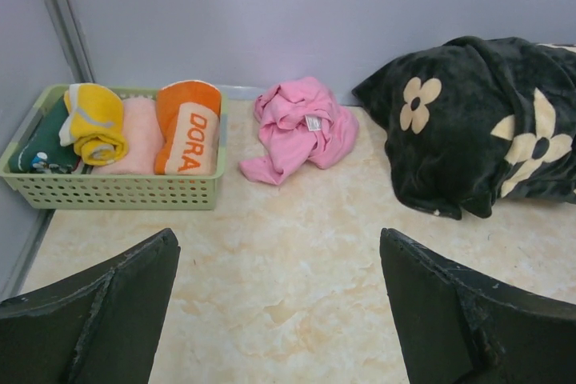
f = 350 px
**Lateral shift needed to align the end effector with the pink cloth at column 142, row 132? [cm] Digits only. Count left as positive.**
20.8

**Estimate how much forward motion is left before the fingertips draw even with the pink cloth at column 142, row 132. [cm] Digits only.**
32.6

